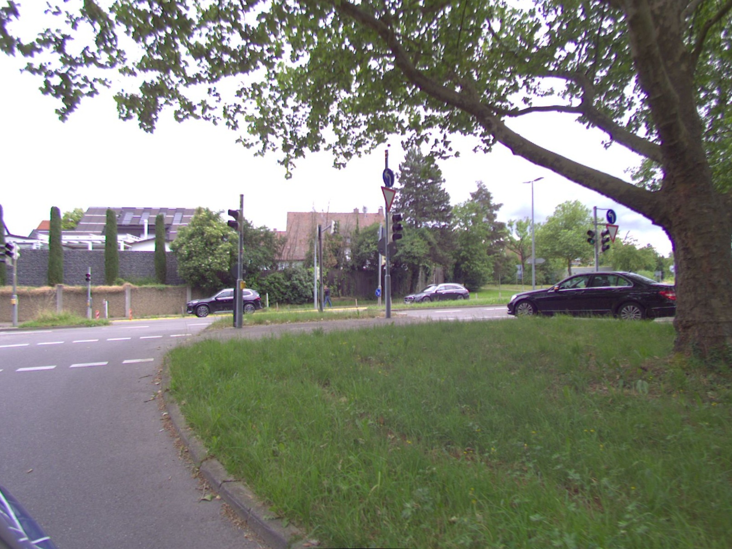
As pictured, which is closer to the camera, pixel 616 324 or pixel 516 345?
pixel 516 345

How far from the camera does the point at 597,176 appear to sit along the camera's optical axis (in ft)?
19.9

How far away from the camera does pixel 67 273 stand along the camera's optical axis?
3388 centimetres

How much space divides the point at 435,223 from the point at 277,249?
1667cm

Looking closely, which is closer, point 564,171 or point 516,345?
point 564,171

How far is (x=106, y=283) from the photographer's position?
111ft

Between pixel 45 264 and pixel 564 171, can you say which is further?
pixel 45 264

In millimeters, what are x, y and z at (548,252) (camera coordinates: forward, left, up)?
(66532, -26663, 3089)

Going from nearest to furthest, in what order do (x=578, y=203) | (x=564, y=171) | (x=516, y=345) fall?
1. (x=564, y=171)
2. (x=516, y=345)
3. (x=578, y=203)

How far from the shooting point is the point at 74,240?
47363mm

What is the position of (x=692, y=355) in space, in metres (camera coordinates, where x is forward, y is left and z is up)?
(5.37, -3.83, -0.92)

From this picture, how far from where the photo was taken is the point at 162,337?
11.5 m

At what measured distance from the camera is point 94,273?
34504 mm

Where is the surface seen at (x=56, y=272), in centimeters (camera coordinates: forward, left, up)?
(3239, 2195, 14)

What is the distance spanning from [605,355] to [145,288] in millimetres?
32804

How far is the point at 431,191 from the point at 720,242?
1566 inches

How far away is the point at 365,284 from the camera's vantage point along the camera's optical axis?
44570 mm

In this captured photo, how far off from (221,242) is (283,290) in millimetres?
6267

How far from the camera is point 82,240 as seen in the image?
4754cm

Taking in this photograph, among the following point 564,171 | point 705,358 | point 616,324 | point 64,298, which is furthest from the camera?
point 64,298

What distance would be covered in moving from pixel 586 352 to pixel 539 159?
283cm

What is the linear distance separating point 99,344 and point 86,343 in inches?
11.1

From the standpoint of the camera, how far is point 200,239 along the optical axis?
33.5 m
